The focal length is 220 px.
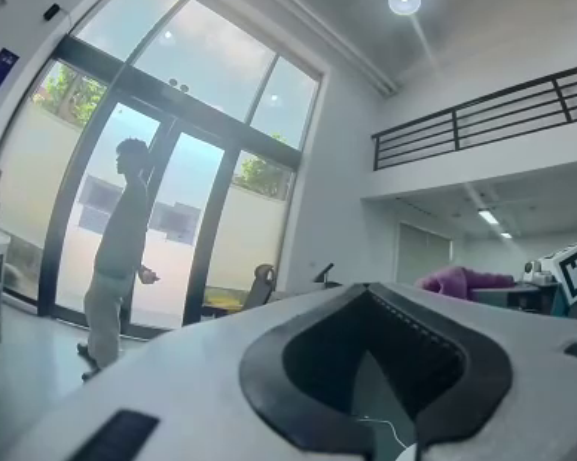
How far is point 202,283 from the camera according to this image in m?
2.83

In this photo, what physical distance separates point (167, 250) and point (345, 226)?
2.50 m

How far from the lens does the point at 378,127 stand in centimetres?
388.5

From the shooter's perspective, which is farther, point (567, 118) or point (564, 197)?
point (564, 197)

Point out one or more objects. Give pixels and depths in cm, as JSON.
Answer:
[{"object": "cloth", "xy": [466, 280], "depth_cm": 24.0}]

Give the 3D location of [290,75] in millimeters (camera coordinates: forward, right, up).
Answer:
(3297, -108, 2592)

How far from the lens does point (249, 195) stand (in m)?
3.14

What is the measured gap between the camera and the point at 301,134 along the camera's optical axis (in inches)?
136.71

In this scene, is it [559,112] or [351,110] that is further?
[351,110]

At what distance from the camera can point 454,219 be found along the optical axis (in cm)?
492.1

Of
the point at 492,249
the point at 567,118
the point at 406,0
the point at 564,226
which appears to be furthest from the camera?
the point at 492,249

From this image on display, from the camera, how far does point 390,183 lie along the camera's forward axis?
10.569 feet

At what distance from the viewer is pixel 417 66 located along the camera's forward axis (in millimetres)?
3159

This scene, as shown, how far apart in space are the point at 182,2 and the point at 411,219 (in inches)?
235.55

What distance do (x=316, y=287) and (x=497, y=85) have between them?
3.98 m

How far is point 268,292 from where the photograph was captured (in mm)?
2159

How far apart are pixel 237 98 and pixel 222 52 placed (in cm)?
77.7

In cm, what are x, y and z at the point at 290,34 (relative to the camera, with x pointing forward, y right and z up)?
(284.6, -18.4, 309.6)
